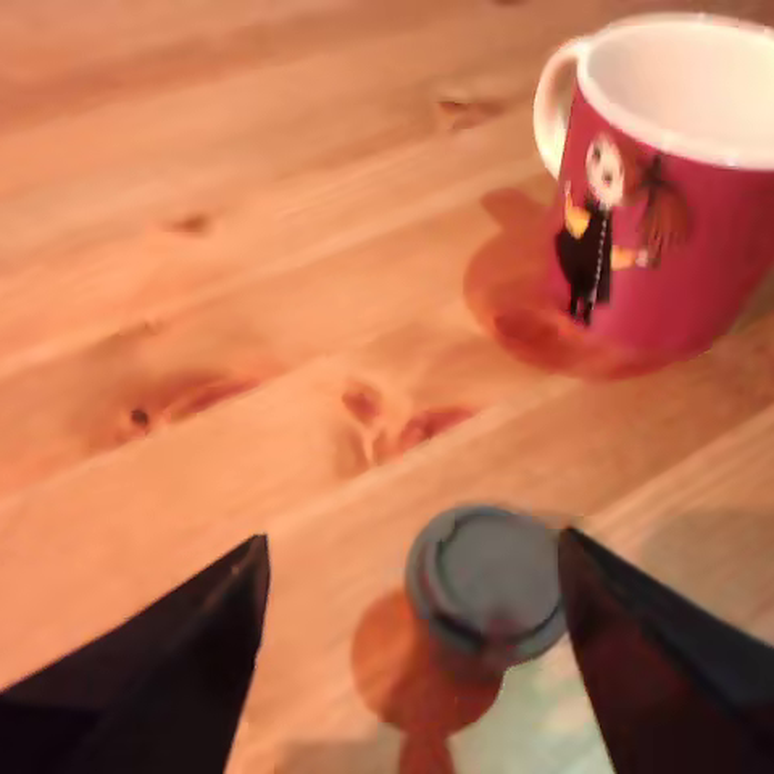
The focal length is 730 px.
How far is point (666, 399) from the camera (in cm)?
24.2
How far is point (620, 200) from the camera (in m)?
0.212
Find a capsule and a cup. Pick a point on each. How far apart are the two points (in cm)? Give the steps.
Capsule: at (489, 581), depth ≈ 15.5 cm
Cup: at (699, 178), depth ≈ 19.4 cm
Offset across the image ≈ 11.5 cm
Depth offset = 19.4 − 15.5 = 3.9 cm
Straight-line distance = √(offset across the image² + depth offset²) = √(11.5² + 3.9²) = 12.1 cm
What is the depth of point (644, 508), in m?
0.215
